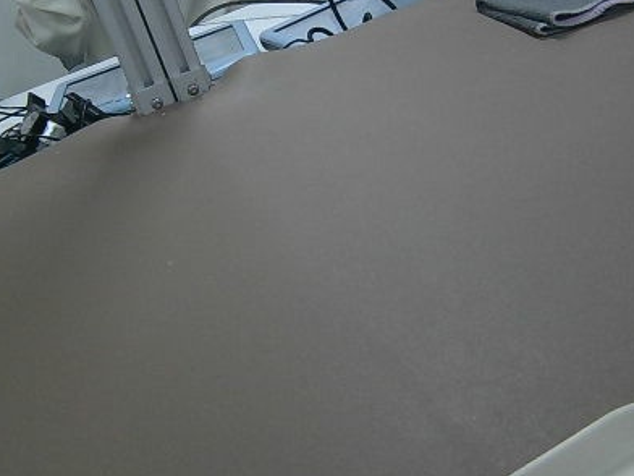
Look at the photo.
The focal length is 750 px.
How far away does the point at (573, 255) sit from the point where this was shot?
around 33.1 centimeters
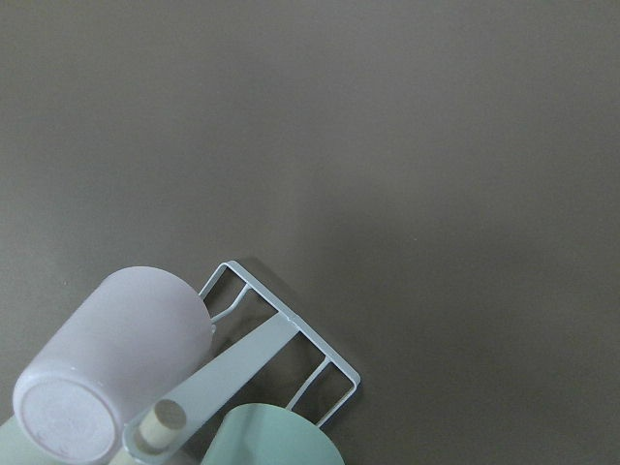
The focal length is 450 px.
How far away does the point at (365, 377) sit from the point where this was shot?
around 32.0 centimeters
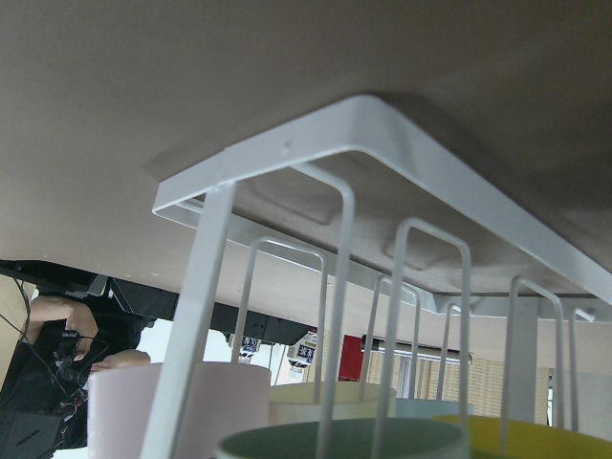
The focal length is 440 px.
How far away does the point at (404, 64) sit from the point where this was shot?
around 9.6 centimeters
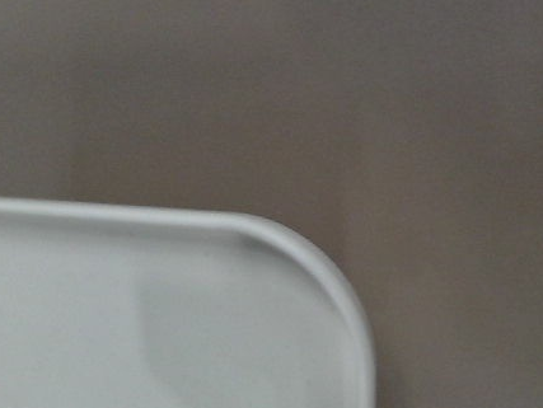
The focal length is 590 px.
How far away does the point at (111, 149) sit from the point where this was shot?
around 28.6 centimeters
